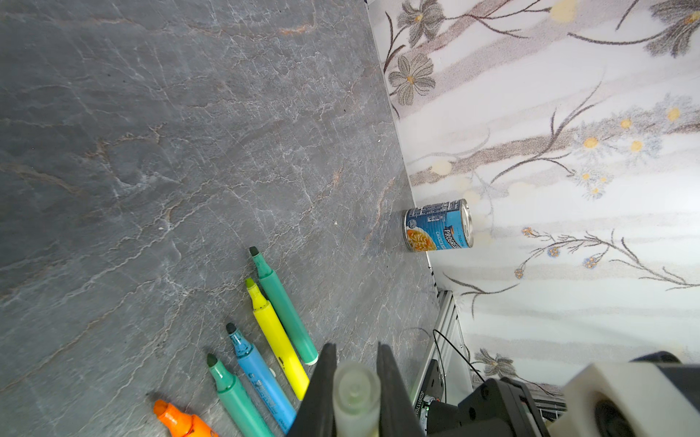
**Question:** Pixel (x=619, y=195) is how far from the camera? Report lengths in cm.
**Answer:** 44.7 centimeters

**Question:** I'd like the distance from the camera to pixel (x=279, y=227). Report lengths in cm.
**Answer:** 23.9 centimeters

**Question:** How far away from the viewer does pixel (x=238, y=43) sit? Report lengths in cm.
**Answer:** 23.0 centimeters

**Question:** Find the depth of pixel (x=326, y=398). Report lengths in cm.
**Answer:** 6.6 centimeters

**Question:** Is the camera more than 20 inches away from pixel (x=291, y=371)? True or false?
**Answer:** false

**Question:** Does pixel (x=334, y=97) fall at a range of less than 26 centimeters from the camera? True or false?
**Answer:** false

